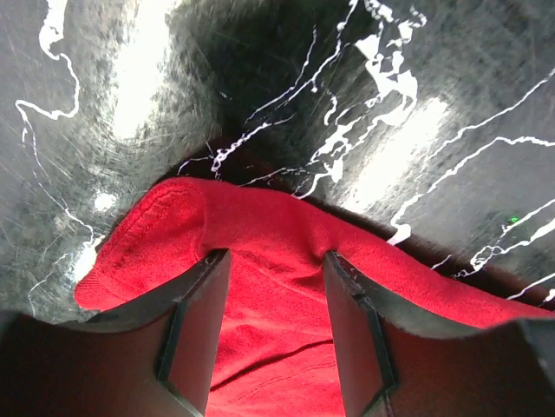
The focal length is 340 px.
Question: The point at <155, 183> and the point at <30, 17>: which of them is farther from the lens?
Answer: Looks like the point at <155, 183>.

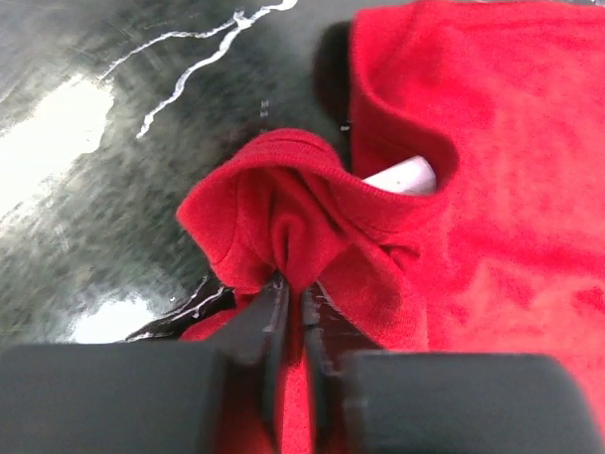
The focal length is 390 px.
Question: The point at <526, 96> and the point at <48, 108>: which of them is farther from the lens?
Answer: Looks like the point at <526, 96>.

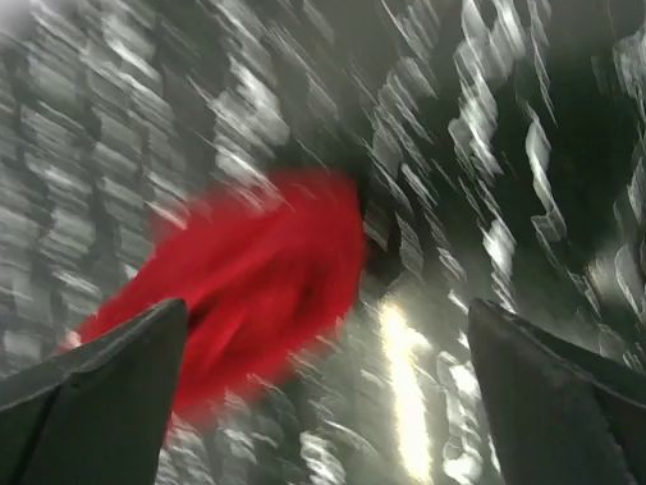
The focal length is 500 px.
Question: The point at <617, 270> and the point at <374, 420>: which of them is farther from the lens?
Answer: Looks like the point at <374, 420>.

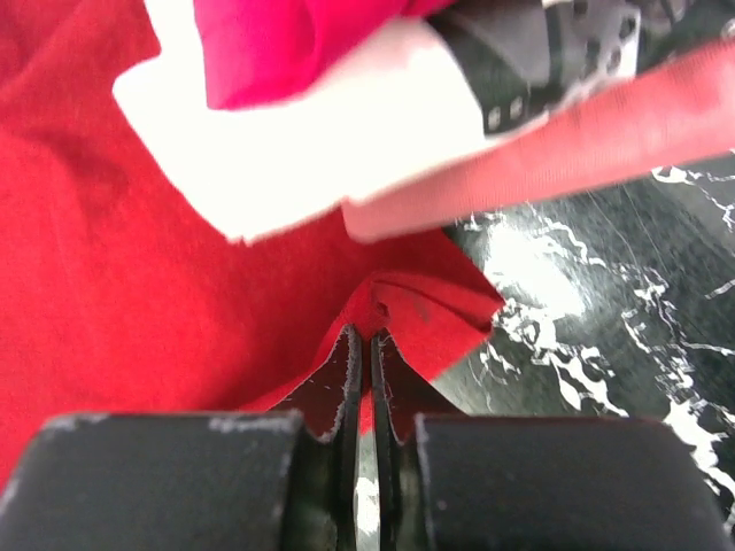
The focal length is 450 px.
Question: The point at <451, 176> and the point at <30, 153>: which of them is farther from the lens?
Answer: Looks like the point at <30, 153>.

